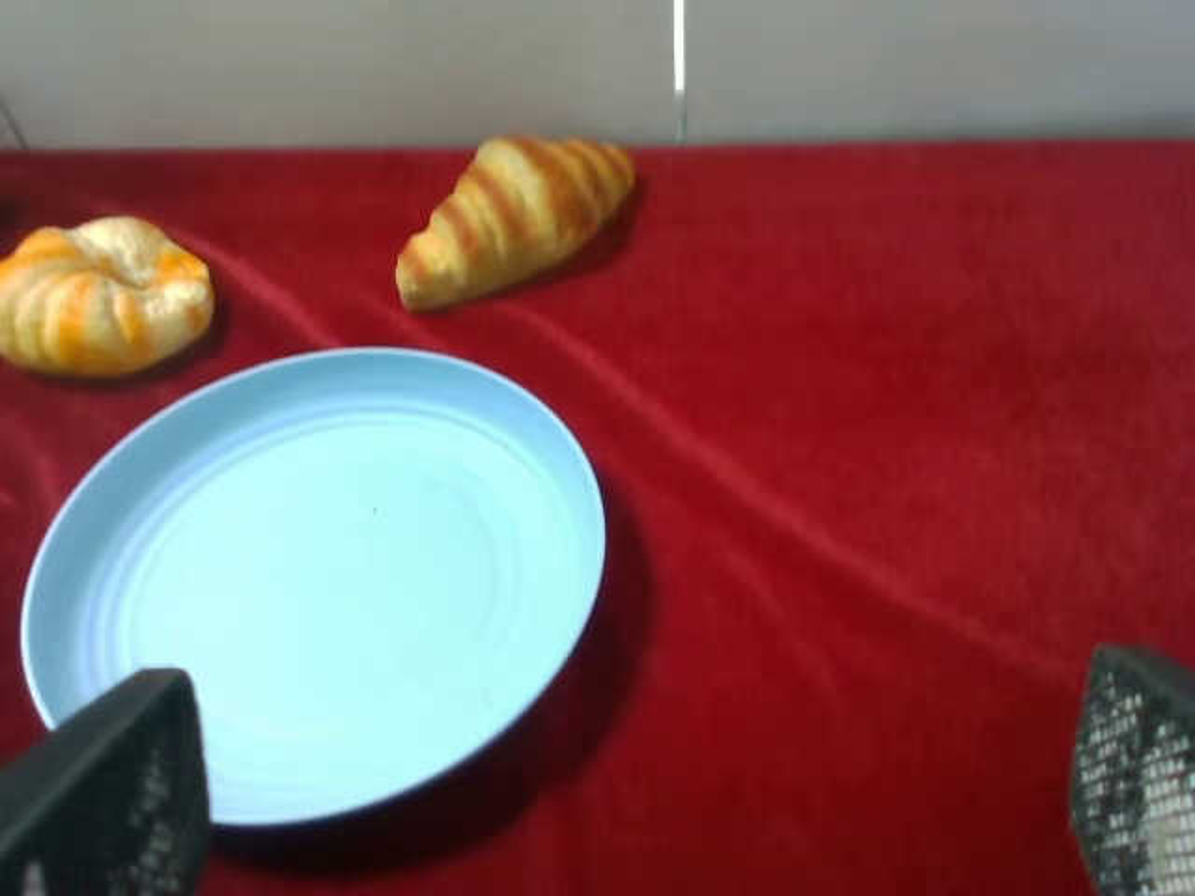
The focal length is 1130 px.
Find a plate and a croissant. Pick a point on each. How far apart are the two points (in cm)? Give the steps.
Plate: at (318, 581), depth ≈ 46.8 cm
Croissant: at (518, 219), depth ≈ 57.5 cm
Difference in the image plane ≈ 18.6 cm
Depth difference = 57.5 - 46.8 = 10.7 cm
Distance = √(difference in the image plane² + depth difference²) = √(18.6² + 10.7²) = 21.5 cm
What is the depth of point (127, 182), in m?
0.669
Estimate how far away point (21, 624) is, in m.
0.430
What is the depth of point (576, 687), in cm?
43.2
